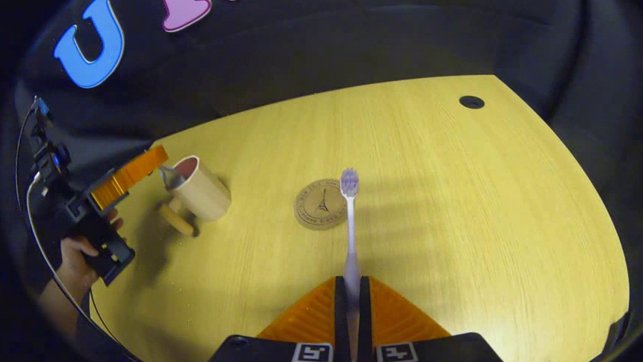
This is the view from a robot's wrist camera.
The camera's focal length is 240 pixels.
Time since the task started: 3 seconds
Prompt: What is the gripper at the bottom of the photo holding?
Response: A toothbrush

Prompt: Which is farther away in this picture, the point at (434, 120) or the cup located at (204, 189)?
Response: The point at (434, 120).

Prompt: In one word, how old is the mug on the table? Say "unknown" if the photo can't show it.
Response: Unknown

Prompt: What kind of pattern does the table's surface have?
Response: Light wood grain

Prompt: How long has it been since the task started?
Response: 3 seconds

